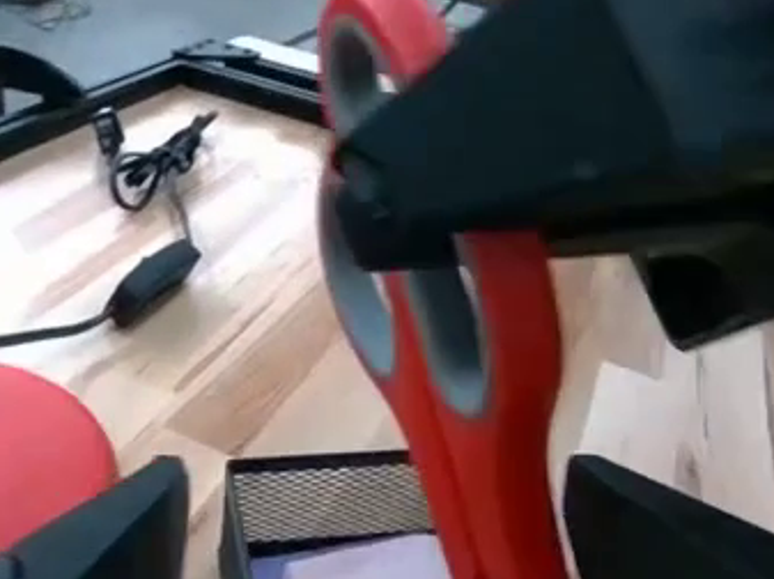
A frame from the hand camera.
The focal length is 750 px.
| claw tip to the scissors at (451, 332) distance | 2.6 cm |
